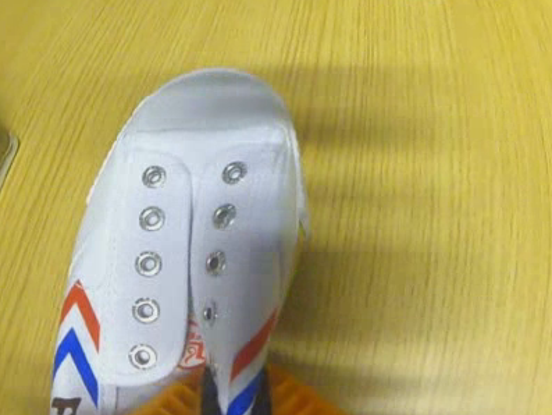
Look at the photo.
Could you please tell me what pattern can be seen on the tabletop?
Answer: Wood grain streaks
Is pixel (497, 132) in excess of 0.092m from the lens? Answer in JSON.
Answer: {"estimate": true}
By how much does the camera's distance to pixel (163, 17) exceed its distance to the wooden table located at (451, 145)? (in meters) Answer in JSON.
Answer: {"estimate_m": 0.062}
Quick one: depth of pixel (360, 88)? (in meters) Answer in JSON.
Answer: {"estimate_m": 0.233}
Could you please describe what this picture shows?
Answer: A white canvas shoe without laces, with red and blue chevron markings, sits on a light wooden surface, with orange gripper parts visible at the bottom edge.
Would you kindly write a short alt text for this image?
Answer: An unlaced white sneaker on a wooden table, seen from above.
